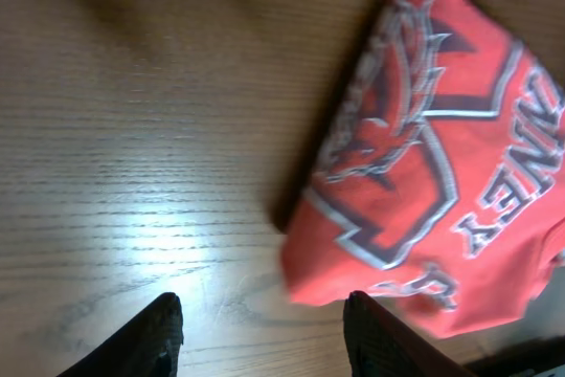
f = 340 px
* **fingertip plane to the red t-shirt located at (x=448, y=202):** 11.2 cm
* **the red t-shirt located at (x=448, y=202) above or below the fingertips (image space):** above
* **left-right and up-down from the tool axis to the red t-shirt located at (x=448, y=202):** right by 11.3 cm, down by 2.6 cm
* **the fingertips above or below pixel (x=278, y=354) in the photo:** above
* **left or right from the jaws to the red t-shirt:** right
